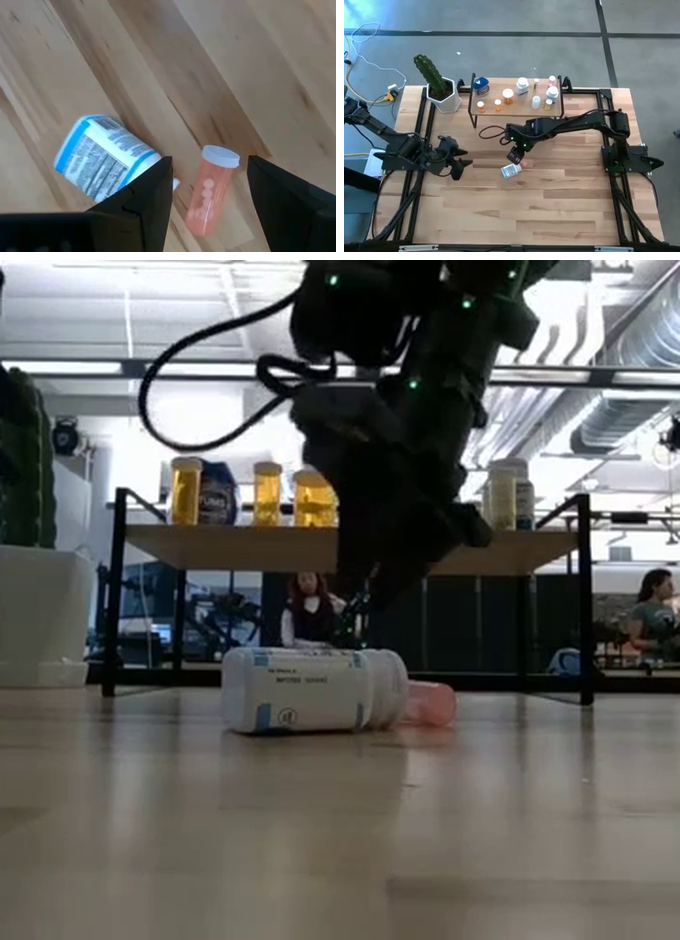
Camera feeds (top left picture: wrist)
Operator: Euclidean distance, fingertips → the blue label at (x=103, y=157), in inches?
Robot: I estimate 3.3 in.
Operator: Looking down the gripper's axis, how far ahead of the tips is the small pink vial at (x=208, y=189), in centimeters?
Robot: About 4.6 cm.
